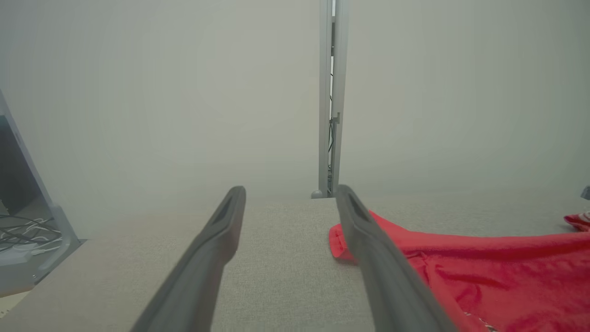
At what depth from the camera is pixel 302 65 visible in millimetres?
636

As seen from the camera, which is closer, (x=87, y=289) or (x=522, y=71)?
(x=87, y=289)

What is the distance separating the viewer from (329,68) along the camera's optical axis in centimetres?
64.6

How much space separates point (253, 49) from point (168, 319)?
0.666 metres

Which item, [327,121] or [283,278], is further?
[327,121]

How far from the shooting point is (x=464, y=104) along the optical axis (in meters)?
0.692

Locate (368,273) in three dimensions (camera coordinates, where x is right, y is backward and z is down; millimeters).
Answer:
(23, -71, 35)

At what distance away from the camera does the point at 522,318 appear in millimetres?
201

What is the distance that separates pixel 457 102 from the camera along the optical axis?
0.689 meters

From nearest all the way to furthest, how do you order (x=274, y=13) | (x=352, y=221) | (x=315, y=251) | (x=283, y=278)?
(x=352, y=221), (x=283, y=278), (x=315, y=251), (x=274, y=13)

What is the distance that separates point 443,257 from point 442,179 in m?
0.630

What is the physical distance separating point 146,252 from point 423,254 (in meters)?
0.399

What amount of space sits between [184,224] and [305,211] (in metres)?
0.232

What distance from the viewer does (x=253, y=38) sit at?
23.79 inches

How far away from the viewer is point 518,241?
0.247 m

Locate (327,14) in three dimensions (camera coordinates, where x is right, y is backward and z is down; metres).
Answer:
(0.083, -0.593, -0.390)

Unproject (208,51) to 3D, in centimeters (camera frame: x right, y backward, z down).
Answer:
(-23.8, -61.3, -30.1)

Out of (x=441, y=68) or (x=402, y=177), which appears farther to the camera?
(x=402, y=177)

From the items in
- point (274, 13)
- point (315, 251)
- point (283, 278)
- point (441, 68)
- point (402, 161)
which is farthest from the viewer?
point (402, 161)

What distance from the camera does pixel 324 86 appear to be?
0.663 meters

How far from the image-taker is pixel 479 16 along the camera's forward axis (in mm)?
600

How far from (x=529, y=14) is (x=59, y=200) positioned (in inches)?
63.51

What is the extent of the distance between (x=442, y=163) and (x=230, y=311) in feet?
2.577
